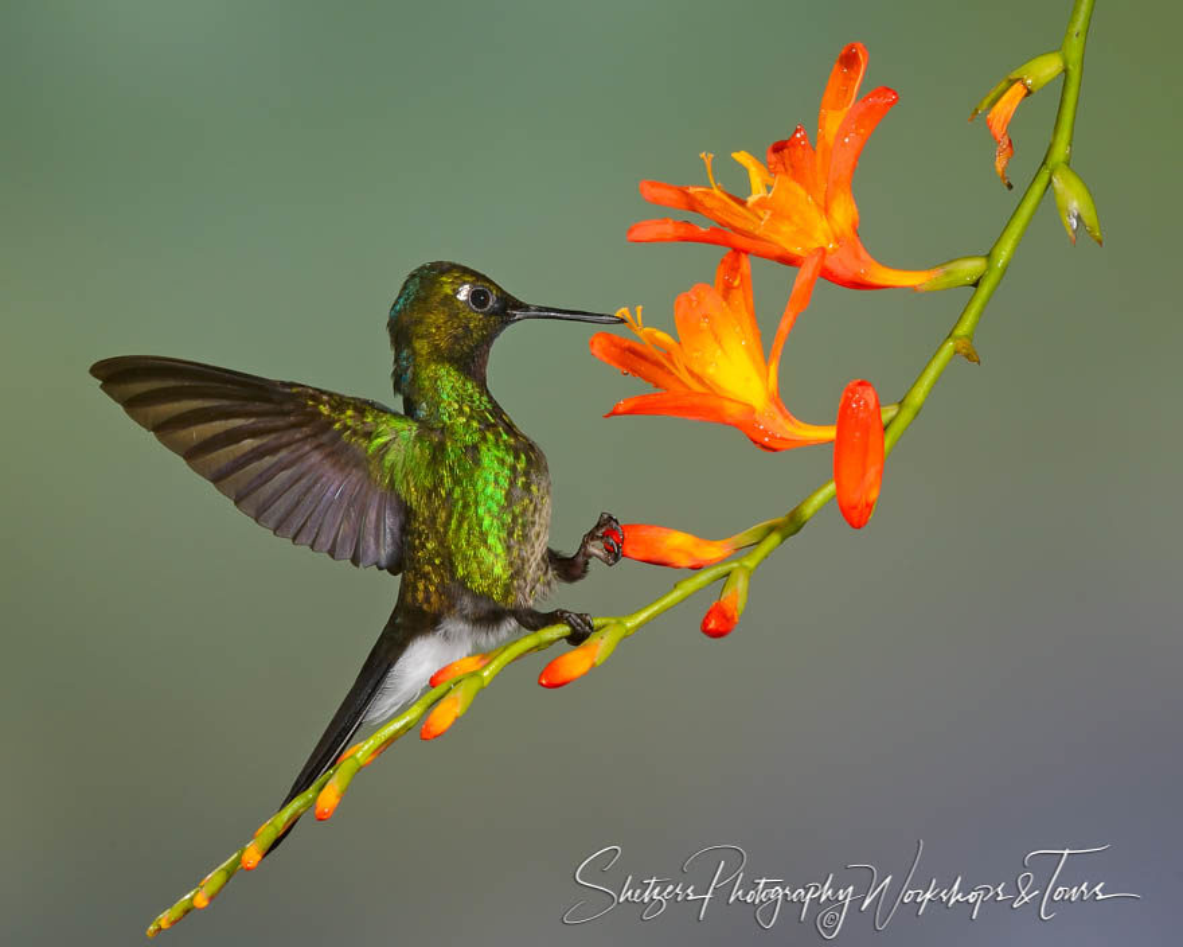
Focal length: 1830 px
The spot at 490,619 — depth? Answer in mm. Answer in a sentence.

It's about 294mm away.

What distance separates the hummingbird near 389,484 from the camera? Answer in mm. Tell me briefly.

Roughly 291mm.

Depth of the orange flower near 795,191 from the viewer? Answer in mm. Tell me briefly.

Depth: 241mm.

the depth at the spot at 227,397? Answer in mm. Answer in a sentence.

The spot at 227,397 sits about 271mm away.

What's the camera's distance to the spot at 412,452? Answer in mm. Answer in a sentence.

Its depth is about 290mm.

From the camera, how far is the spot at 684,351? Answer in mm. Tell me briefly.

250mm.

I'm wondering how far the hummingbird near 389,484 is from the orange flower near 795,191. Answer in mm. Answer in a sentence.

I'd say 87mm.

